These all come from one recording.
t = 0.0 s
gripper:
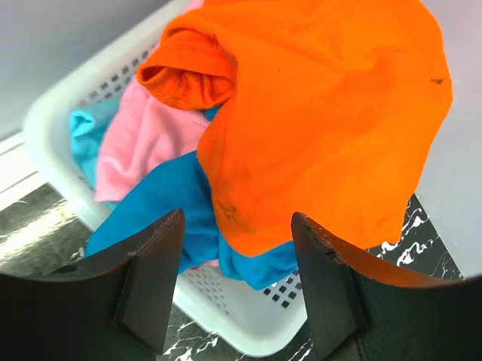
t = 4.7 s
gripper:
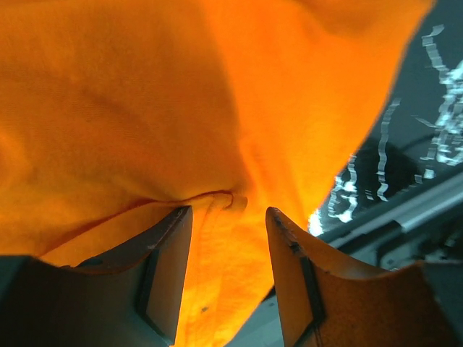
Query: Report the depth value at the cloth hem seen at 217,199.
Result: 5.7 in
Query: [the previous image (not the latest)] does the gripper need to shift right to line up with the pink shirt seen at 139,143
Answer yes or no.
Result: No
